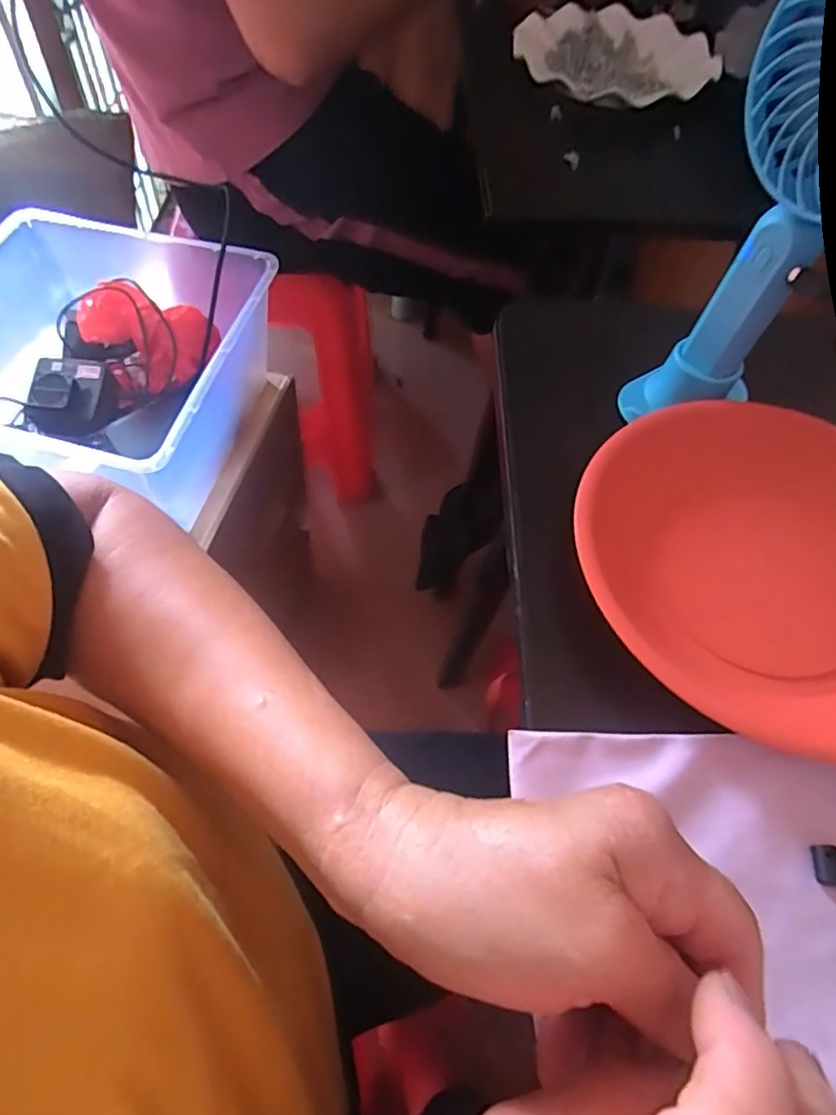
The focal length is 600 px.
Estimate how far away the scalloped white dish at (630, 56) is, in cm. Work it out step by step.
Edge pixels: (512, 48), (722, 62)
Actual size: about 20.1 cm
Size in the image = sqrt((722 - 512)^2 + (62 - 48)^2) = 210 px
Distance = focal length * actual size / size in the image = 600 * 20.1 / 210 = 57.4 cm
